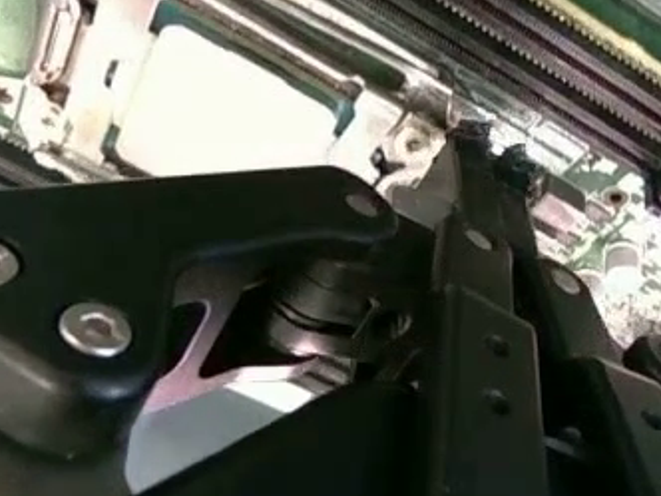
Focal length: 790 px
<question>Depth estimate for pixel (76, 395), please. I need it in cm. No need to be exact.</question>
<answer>7 centimeters</answer>
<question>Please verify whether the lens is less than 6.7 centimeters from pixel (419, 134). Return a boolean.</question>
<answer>False</answer>
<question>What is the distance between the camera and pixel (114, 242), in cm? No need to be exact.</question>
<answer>9 centimeters</answer>
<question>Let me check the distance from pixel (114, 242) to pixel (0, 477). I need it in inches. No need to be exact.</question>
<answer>1 inch</answer>
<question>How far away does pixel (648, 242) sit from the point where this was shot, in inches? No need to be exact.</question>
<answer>7 inches</answer>
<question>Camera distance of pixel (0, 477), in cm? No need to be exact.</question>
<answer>7 centimeters</answer>
